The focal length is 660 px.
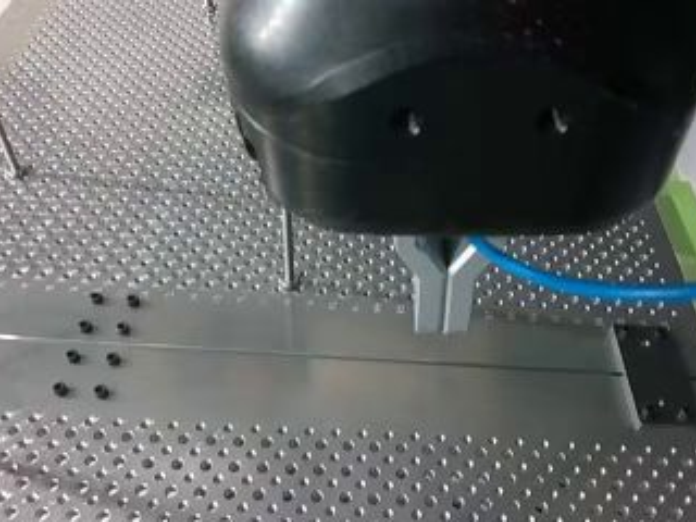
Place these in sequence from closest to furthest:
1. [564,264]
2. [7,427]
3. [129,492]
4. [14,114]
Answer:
[129,492], [7,427], [564,264], [14,114]

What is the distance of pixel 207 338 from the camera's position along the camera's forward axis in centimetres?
55.7

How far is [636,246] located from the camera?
65.2 cm

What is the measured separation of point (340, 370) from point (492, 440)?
5.22 inches

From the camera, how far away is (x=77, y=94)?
0.78m

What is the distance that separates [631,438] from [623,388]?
4.6cm

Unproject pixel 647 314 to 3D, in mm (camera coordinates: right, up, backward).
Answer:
(274, -49, -591)

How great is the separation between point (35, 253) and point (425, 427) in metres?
0.38

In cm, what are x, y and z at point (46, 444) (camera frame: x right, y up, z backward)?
(-21.5, -13.2, -48.8)

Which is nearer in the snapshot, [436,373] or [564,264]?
[436,373]

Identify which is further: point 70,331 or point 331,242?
point 331,242

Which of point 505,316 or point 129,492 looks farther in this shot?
point 505,316

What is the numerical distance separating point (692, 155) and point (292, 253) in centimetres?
50.6

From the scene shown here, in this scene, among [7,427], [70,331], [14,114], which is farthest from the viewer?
[14,114]

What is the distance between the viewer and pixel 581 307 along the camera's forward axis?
0.59 m

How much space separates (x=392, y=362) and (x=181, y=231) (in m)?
0.24

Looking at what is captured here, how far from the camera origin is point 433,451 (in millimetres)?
492

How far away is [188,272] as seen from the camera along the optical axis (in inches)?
23.80

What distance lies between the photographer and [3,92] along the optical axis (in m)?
0.77

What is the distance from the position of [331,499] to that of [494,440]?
133 mm

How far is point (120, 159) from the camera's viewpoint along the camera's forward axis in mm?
704

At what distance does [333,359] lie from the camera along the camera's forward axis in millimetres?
546

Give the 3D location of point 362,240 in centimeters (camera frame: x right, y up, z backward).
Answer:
(1.4, 2.0, -64.4)
